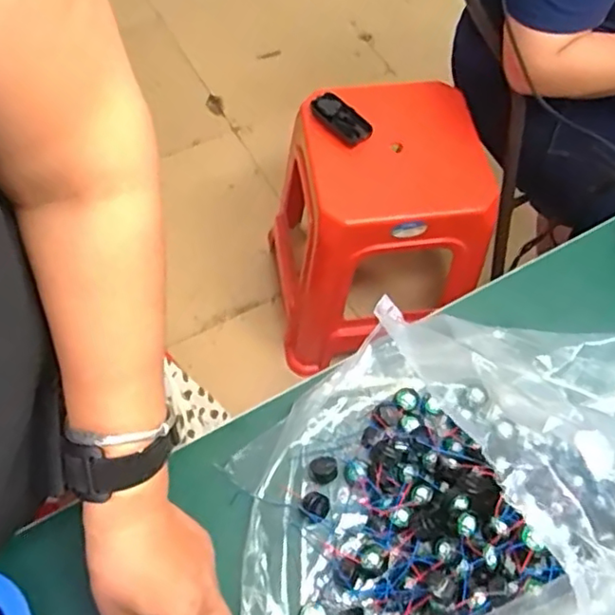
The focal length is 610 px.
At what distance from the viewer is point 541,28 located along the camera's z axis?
833mm

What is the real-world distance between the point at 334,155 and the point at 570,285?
19.25 inches

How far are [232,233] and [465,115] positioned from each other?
0.67 m

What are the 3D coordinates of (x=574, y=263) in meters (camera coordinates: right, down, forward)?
(0.277, -0.046, 0.629)

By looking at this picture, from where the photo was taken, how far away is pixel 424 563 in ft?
1.37

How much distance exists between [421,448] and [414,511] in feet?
0.18

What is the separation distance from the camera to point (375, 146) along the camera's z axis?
39.70 inches

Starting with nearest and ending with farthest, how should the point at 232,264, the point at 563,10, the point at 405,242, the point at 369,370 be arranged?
the point at 369,370 → the point at 563,10 → the point at 405,242 → the point at 232,264

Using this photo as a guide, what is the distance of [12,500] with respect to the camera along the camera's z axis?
0.39 metres

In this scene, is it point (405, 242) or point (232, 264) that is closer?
point (405, 242)

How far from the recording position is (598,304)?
0.62 meters

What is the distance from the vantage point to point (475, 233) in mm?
987

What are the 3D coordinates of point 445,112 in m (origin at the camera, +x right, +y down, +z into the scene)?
(0.238, -0.336, 1.044)

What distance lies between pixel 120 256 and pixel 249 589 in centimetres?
27.6

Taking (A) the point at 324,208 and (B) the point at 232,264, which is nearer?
(A) the point at 324,208

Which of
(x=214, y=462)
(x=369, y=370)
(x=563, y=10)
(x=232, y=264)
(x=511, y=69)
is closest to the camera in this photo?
(x=214, y=462)

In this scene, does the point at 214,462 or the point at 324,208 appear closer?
the point at 214,462

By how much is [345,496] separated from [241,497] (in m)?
0.08

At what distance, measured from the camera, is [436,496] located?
44.0 cm

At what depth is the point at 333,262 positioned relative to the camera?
1029mm

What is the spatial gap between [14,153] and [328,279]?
2.777ft

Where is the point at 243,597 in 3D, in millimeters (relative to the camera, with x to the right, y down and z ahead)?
(-47, 211, 440)

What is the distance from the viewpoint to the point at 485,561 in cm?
39.6
